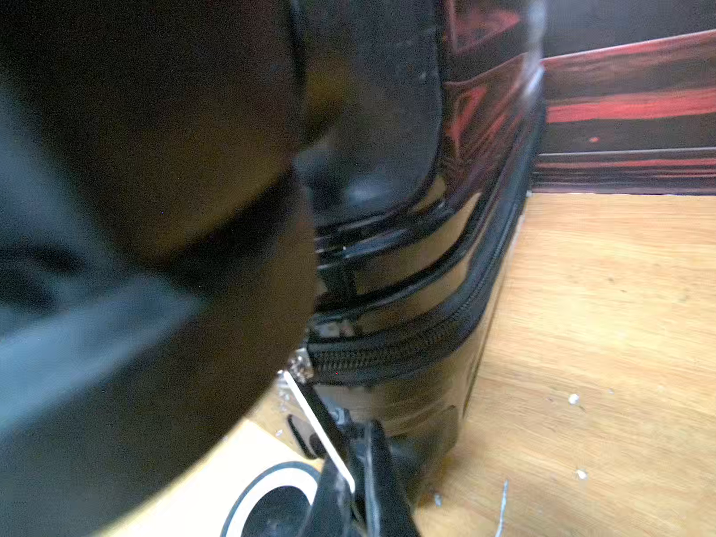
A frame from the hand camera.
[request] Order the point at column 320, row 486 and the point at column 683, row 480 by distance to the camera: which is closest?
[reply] the point at column 320, row 486
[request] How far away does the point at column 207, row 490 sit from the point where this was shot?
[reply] 187 mm
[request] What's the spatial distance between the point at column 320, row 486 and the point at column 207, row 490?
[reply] 166 mm
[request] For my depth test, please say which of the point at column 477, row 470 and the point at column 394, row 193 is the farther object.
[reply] the point at column 477, row 470
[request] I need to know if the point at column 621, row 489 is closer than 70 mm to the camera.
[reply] no
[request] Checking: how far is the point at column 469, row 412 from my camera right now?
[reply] 207 mm
